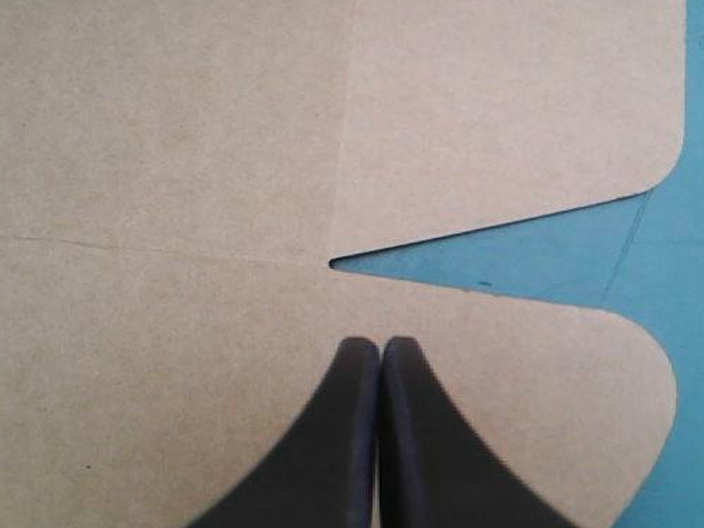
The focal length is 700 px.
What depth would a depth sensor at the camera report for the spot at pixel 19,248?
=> 21.7 centimetres.
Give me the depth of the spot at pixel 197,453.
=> 20.2 centimetres.
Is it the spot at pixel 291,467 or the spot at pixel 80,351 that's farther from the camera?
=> The spot at pixel 80,351.
